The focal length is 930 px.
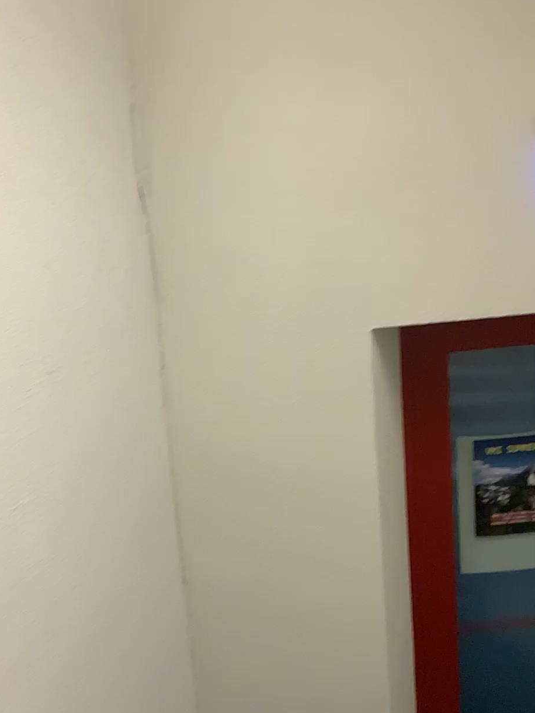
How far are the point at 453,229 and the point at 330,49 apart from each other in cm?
50

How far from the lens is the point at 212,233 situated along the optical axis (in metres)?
2.18

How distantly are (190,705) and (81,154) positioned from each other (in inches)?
55.9

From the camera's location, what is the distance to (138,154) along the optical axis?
6.98 feet

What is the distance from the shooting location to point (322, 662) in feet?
7.86

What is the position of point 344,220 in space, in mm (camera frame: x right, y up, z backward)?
(179, 319, -2207)

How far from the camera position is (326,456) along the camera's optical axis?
90.4 inches

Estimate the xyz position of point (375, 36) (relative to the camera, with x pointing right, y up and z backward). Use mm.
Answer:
(241, 722, -2140)

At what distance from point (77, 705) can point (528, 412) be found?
1.50 meters

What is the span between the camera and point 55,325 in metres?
1.80

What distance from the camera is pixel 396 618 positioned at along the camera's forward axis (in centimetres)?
272

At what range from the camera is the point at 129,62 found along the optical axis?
2085 mm

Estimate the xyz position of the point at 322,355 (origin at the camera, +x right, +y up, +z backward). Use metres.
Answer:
(0.13, 0.00, -2.26)

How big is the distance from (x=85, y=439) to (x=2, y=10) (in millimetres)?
838

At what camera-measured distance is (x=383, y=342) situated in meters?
2.48

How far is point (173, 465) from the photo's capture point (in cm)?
228
